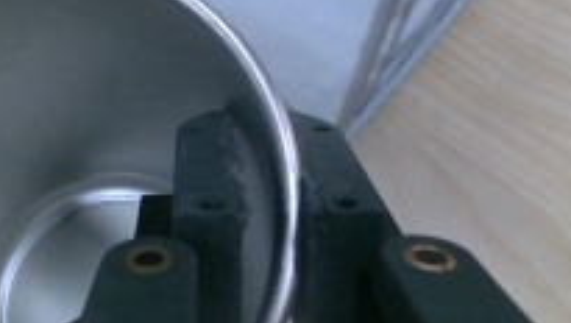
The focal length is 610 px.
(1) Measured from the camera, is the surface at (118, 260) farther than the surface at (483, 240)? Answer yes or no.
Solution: no
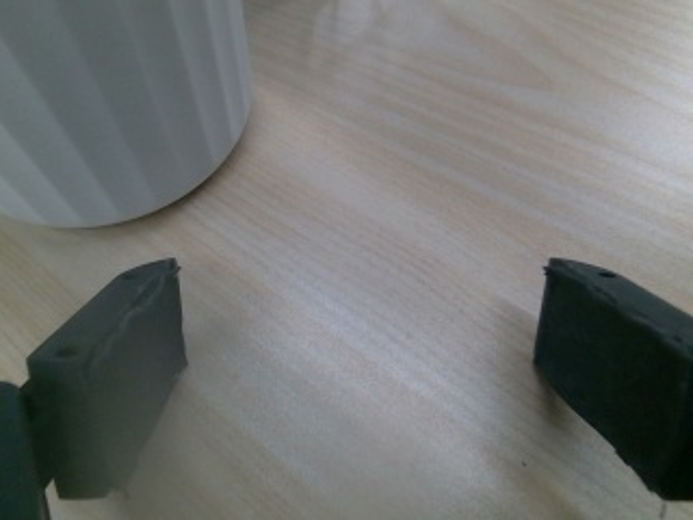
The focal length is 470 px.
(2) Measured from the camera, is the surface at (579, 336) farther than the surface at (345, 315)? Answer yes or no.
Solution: no
